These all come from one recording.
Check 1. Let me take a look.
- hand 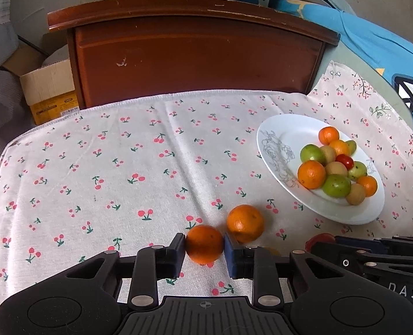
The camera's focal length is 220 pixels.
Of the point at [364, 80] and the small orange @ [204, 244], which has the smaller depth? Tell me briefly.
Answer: the small orange @ [204, 244]
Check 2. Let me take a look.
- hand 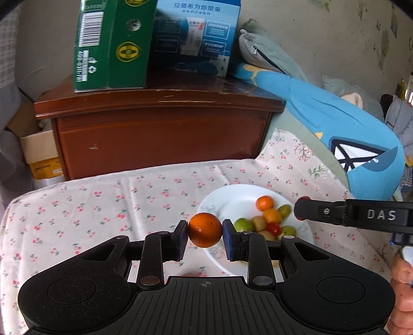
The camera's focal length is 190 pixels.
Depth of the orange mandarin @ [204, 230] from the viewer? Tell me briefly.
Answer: I'd estimate 0.136m.
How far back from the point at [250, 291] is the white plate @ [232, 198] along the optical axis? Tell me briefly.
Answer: Roughly 0.292m.
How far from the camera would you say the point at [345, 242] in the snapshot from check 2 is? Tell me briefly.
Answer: Somewhere near 0.290m.
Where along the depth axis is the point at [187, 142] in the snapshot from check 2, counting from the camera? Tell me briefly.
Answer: It's roughly 0.373m from the lens.
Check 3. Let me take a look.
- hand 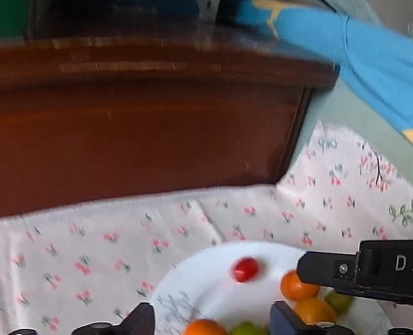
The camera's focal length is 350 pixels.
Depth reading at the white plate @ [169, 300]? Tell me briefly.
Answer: 0.240m from the camera.
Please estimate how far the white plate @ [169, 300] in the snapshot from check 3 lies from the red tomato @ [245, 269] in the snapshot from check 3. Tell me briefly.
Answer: Roughly 0.073m in a straight line.
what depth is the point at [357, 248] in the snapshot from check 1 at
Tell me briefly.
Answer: Around 0.119m.
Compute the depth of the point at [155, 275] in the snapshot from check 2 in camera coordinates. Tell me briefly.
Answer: Approximately 0.064m.
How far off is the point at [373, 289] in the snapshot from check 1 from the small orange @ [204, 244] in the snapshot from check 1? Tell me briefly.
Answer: That's roughly 0.103m.
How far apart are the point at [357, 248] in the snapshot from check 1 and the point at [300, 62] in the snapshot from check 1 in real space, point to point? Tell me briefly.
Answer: Around 0.368m.
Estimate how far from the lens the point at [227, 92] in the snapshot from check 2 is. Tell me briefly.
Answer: About 0.322m from the camera.
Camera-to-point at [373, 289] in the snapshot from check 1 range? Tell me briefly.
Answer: 0.049m or so.
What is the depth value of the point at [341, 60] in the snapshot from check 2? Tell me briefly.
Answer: The depth is 0.830m.
